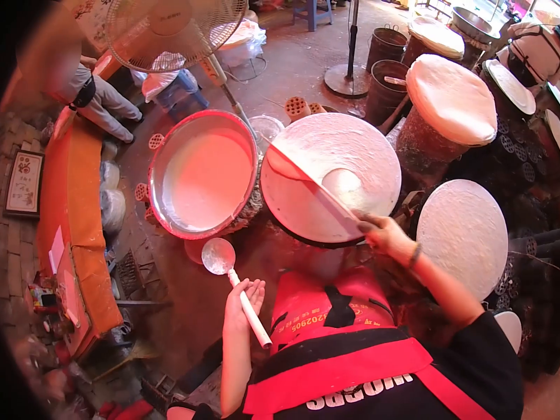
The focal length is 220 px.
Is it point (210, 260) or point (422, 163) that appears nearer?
point (210, 260)

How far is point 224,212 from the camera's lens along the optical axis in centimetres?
85.3

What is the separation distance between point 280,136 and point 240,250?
841 mm

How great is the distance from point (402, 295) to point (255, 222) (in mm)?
961

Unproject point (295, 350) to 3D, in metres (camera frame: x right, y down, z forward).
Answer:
(0.015, 0.183, 0.238)

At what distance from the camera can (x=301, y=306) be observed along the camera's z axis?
467mm

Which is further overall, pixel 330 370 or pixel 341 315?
pixel 341 315

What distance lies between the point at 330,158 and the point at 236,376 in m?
0.56

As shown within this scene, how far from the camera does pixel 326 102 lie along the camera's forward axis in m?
1.52

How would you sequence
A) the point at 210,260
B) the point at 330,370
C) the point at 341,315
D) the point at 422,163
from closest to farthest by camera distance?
the point at 330,370 < the point at 341,315 < the point at 210,260 < the point at 422,163

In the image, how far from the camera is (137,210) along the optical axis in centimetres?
160.1

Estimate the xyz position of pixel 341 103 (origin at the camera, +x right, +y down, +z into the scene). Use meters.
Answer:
(0.463, -0.845, 1.505)

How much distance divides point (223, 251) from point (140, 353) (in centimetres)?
180.4

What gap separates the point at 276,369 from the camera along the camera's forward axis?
0.22 meters

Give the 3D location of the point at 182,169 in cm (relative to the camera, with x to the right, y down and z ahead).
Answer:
(-45.4, -18.4, 91.1)

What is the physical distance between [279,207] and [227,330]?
32.5 centimetres

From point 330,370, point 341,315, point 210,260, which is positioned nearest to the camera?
point 330,370

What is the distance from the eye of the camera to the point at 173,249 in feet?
4.98

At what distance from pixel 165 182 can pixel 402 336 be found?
3.358 feet

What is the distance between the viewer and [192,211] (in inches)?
34.56

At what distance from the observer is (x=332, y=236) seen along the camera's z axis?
0.51m

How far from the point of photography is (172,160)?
2.999ft
